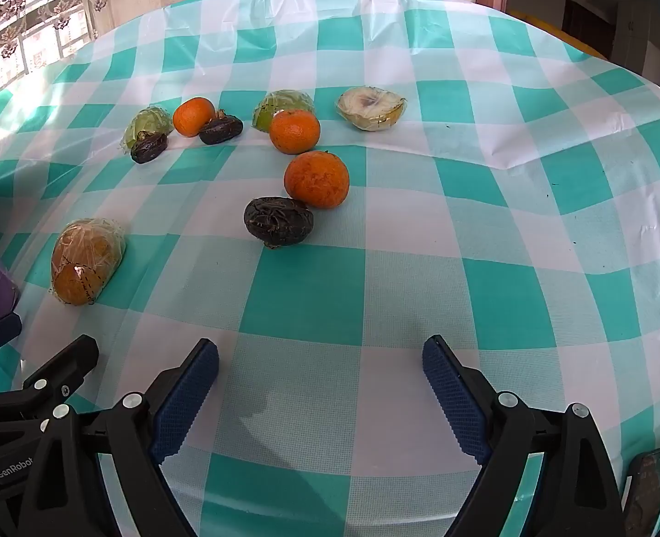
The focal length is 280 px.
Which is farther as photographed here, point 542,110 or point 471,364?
point 542,110

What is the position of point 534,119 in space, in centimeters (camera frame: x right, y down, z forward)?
(20.7, -14.9, 20.1)

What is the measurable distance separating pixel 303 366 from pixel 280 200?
0.08 metres

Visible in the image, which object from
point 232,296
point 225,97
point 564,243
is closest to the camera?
point 232,296

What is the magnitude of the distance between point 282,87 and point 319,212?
212 mm

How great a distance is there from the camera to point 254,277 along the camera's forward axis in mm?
143

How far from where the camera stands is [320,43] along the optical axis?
0.27 m

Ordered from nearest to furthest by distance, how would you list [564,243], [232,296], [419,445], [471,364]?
[419,445], [471,364], [232,296], [564,243]

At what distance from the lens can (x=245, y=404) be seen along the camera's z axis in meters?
0.10

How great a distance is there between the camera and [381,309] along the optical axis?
13.3cm

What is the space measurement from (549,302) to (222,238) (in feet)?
0.66

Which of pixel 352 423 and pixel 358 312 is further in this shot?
pixel 358 312

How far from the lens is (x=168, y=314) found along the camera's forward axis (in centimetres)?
12.8

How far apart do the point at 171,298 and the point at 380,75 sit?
0.980 feet

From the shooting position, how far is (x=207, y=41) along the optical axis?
0.26m

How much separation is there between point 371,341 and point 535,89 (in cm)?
32.5

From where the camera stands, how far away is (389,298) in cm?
13.7

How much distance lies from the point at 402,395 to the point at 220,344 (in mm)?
84

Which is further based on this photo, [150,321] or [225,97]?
[225,97]

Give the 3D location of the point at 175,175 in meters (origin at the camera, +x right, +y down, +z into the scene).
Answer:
(-0.129, -0.078, 0.204)

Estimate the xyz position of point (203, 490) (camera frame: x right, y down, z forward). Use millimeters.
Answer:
(-50, 89, 79)

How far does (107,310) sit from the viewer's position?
12.6 centimetres

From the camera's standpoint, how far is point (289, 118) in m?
0.20
